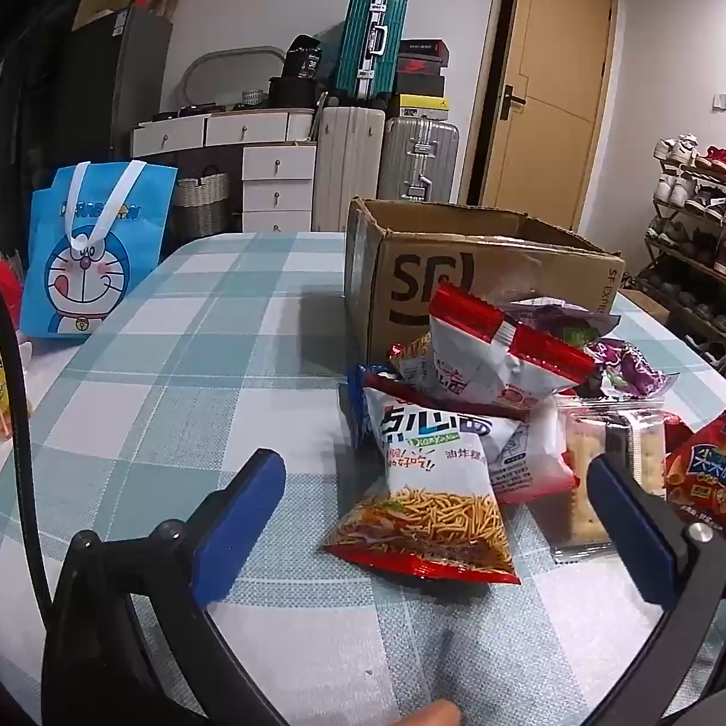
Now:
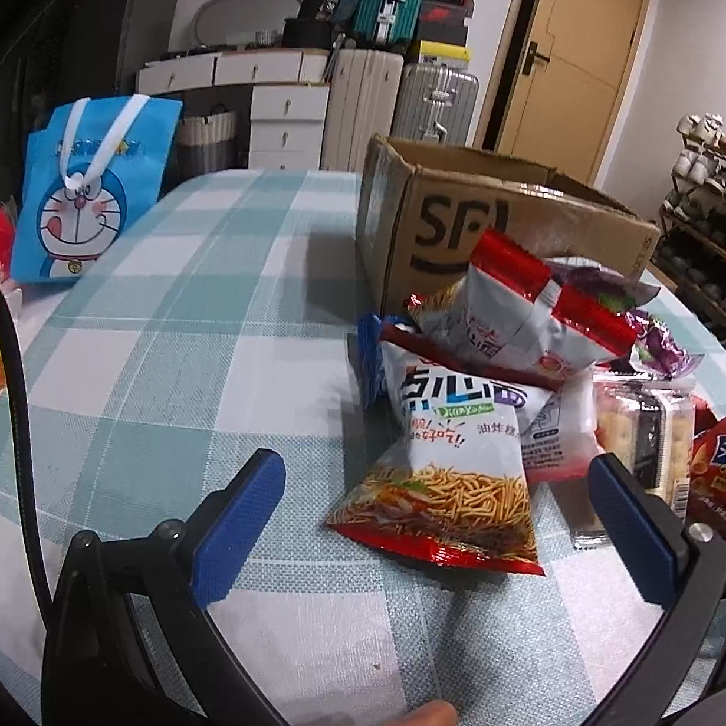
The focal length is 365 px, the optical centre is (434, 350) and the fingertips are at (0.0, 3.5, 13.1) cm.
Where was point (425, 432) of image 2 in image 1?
[400, 460]
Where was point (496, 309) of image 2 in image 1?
[457, 352]
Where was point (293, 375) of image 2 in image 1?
[291, 422]
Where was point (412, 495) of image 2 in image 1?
[392, 514]
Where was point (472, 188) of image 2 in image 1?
[438, 245]
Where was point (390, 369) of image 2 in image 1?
[372, 411]
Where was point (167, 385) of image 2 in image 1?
[176, 432]
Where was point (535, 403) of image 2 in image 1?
[503, 432]
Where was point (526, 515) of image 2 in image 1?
[497, 530]
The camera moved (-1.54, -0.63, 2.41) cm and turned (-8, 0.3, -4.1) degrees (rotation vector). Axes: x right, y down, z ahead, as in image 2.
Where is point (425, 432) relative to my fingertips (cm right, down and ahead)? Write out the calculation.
Match in image 1: (400, 460)
Lens distortion: small
With the camera's turn undone = (400, 460) rotated by (8, -0.3, 4.1) degrees = (393, 404)
Parallax in x = 393 - 425 = -32 px
Pixels from centre = 393 - 434 = -41 px
Depth = (focal length * move right - pixels from centre * move ahead) / parallax = (365 * (-1.54) - (-41) * 2.41) / (-32) = (-562.1 - (-98.81)) / (-32) = -463.29 / (-32) = 14.5 cm
Right of the camera = (x - centre x) * depth / focal length = (425 - 434) * 14.5 / 365 = -0.4 cm
Down from the camera = (y - centre y) * depth / focal length = (432 - 350) * 14.5 / 365 = 3.3 cm
From the fingertips = (right, down, depth) - fingertips = (-0.4, 3.3, 14.5) - (0.0, 3.5, 13.1) = (-0.4, -0.2, 1.4) cm
Between the fingers? maybe
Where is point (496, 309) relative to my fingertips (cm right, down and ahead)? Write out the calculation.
Match in image 1: (457, 352)
Lens distortion: small
With the camera's turn undone = (457, 352) rotated by (8, -0.3, 4.1) degrees = (457, 302)
Parallax in x = 457 - 496 = -39 px
Pixels from centre = 457 - 434 = 23 px
Depth = (focal length * move right - pixels from centre * move ahead) / parallax = (365 * (-1.54) - 23 * 2.41) / (-39) = (-562.1 - 55.43) / (-39) = -617.53 / (-39) = 15.8 cm
Right of the camera = (x - centre x) * depth / focal length = (496 - 434) * 15.8 / 365 = 2.7 cm
Down from the camera = (y - centre y) * depth / focal length = (309 - 350) * 15.8 / 365 = -1.8 cm
From the fingertips = (right, down, depth) - fingertips = (2.7, -1.8, 15.8) - (0.0, 3.5, 13.1) = (2.7, -5.3, 2.7) cm
Between the fingers? no
